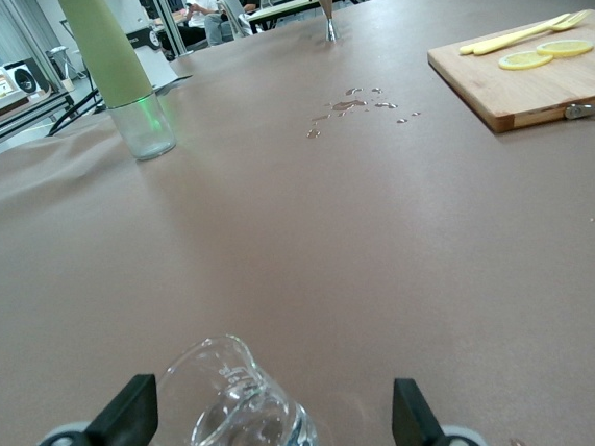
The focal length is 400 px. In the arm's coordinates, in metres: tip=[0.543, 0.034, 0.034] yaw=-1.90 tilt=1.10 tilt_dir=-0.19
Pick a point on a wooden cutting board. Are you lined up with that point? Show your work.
Wooden cutting board: at (510, 99)
Where the gripper would land, going straight down: (298, 424)
Gap right in the picture ≈ 0.217 m
Gap up in the picture ≈ 0.302 m
Picture right, in the arm's axes = (cos(yaw), sin(yaw)) = (cos(-1.90), sin(-1.90)) = (-0.323, -0.946)
Picture up, in the arm's axes = (-sin(yaw), cos(yaw)) = (0.946, -0.323)
Move = gap right × picture right + gap up × picture up = 0.217 × (-0.323, -0.946) + 0.302 × (0.946, -0.323) = (0.216, -0.303) m
Goal = tip + move = (0.543, 0.034) + (0.216, -0.303) = (0.759, -0.269) m
Distance to move = √(0.216² + (-0.303)²) = 0.372 m
Lined up (within 0.02 m)? 0.372 ≥ 0.02, so no
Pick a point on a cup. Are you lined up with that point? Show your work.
Cup: at (232, 425)
Where the gripper would land, going straight down: (298, 424)
Gap right in the picture ≈ -0.033 m
Gap up in the picture ≈ 0.006 m
Picture right, in the arm's axes = (cos(yaw), sin(yaw)) = (cos(-1.90), sin(-1.90)) = (-0.323, -0.946)
Picture up, in the arm's axes = (-sin(yaw), cos(yaw)) = (0.946, -0.323)
Move = gap right × picture right + gap up × picture up = -0.033 × (-0.323, -0.946) + 0.006 × (0.946, -0.323) = (0.016, 0.029) m
Goal = tip + move = (0.543, 0.034) + (0.016, 0.029) = (0.559, 0.063) m
Distance to move = √(0.016² + 0.029²) = 0.033 m
Lined up (within 0.02 m)? 0.033 ≥ 0.02, so no
